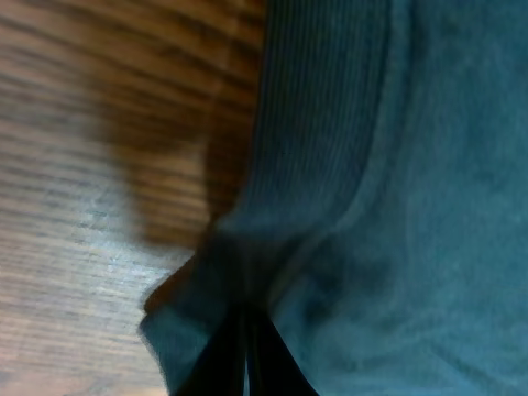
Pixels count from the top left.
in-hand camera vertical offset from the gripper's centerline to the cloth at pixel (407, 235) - Up: 25 millimetres.
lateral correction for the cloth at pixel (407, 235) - Right.
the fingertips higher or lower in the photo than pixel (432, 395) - Higher.
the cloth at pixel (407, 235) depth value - 88 millimetres.
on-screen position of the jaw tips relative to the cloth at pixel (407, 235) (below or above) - Below.
